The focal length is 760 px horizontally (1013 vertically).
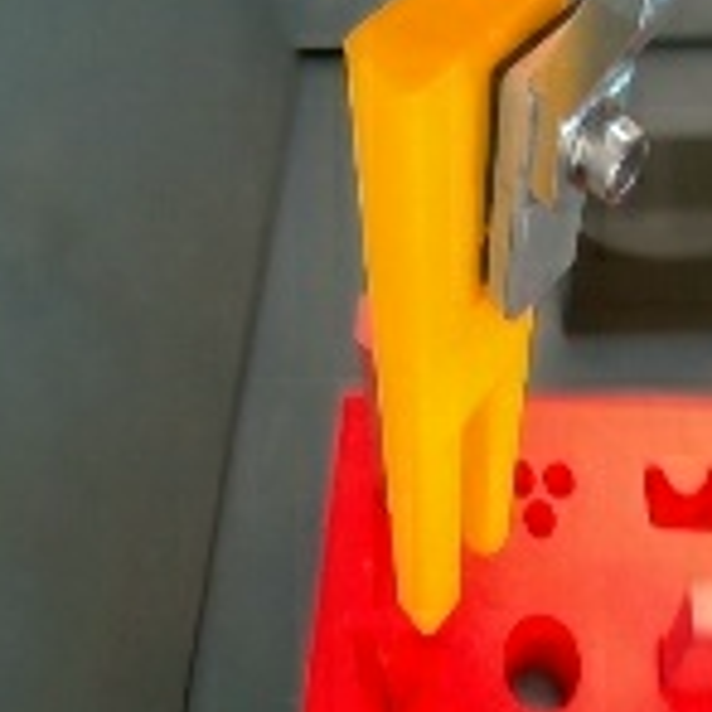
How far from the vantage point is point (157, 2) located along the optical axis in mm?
539

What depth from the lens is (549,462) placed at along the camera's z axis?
383 mm

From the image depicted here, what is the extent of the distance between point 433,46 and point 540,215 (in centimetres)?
3.2

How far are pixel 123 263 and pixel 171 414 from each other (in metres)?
0.07

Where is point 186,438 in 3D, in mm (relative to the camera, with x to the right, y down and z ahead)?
(-96, 36, 448)

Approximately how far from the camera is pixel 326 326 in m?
0.51

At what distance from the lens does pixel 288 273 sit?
536 millimetres

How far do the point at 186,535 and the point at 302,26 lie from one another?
1.152ft

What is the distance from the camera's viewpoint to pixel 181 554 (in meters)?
0.42

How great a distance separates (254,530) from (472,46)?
0.36 m

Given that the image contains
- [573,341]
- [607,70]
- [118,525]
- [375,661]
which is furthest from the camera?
[573,341]

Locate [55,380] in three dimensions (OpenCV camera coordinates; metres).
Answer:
(-0.152, 0.010, 0.405)

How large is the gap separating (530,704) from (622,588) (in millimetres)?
64

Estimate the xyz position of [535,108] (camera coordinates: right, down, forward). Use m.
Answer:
(0.027, -0.027, 0.111)

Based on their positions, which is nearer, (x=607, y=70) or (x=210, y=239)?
(x=607, y=70)

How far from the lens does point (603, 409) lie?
39.3 cm

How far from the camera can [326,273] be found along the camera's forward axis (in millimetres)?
531

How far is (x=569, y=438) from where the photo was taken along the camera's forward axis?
38.8cm

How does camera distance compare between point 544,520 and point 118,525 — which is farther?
point 118,525

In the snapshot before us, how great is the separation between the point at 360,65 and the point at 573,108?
3.3 cm

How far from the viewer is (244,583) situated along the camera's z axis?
430 mm

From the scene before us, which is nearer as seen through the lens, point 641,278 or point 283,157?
point 641,278

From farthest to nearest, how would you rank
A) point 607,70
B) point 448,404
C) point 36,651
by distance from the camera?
point 36,651 → point 448,404 → point 607,70
